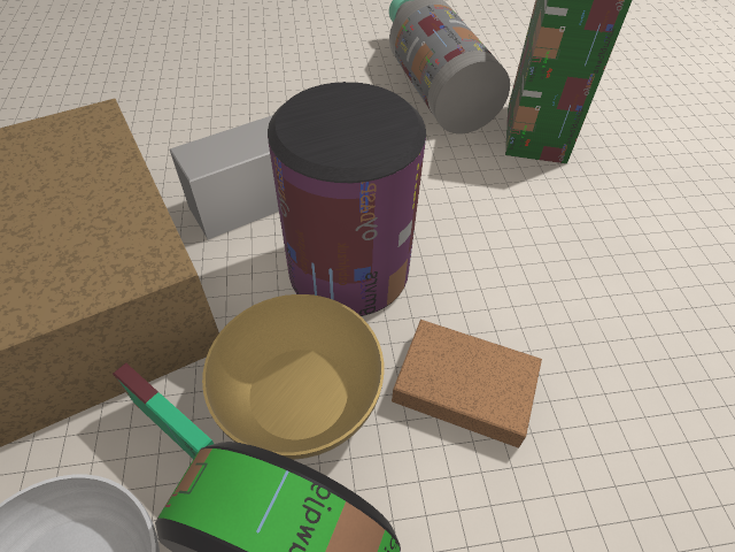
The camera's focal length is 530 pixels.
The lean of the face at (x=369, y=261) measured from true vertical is 0°.
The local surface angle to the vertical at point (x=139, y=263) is 90°.
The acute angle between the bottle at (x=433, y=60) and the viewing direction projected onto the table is 19°.
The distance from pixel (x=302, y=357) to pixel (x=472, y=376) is 9.2 centimetres.
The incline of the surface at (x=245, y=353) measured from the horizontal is 49°.
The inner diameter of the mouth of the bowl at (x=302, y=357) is 8.4 centimetres.
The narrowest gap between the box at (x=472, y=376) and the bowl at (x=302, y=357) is 0.8 centimetres.
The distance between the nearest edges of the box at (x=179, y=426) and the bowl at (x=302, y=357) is 0.6 centimetres.
